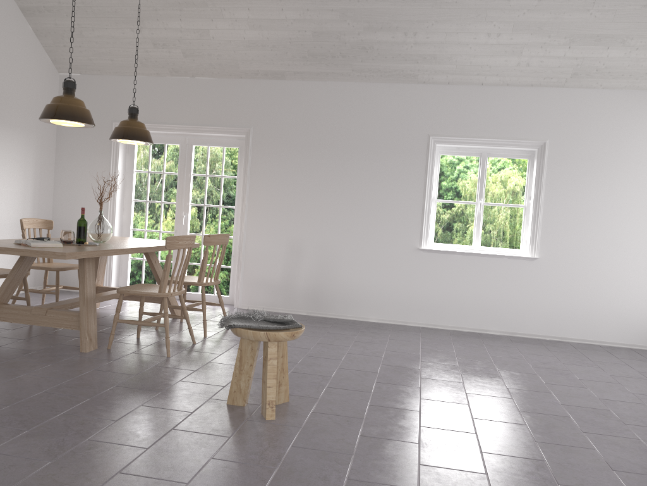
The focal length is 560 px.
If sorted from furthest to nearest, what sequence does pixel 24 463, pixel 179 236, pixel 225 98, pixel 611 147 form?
pixel 225 98, pixel 611 147, pixel 179 236, pixel 24 463

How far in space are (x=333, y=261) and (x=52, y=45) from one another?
13.4ft

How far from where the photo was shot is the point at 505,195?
6.17 metres

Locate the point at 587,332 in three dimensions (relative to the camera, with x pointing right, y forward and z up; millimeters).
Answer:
(2762, 5866, -936)

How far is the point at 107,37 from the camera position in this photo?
6.23m

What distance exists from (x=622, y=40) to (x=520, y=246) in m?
2.23

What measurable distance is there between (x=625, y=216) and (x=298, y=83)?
3.76 meters

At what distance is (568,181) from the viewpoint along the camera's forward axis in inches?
231

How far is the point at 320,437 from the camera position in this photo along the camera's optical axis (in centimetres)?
282

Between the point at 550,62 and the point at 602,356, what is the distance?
2.91m

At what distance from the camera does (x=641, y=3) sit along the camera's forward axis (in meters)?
4.96

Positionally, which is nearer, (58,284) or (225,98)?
(58,284)

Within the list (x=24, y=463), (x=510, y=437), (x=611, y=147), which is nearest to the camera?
(x=24, y=463)

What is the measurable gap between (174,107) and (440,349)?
4098 millimetres

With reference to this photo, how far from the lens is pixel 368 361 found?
175 inches

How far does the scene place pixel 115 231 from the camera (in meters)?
6.82

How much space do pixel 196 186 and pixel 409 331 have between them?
121 inches

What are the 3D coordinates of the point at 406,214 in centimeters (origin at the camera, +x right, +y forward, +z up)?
(91, 616, 31)

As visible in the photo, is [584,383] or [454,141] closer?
[584,383]

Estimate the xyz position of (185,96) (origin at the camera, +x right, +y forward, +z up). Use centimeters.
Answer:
(-162, 656, 171)

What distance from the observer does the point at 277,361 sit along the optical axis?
324 cm

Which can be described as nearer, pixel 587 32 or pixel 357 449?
pixel 357 449

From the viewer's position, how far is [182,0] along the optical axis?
5.68 m
